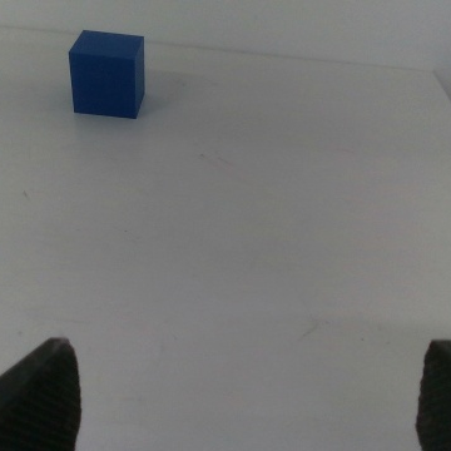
Lining my fingers up with the blue cube takes a sideways move of 10cm left.
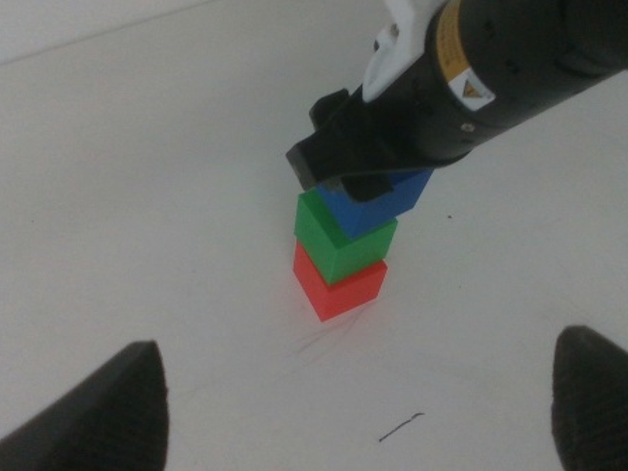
Lining my fingers up with the green cube at x=333, y=232 takes a sideways move of 1cm left.
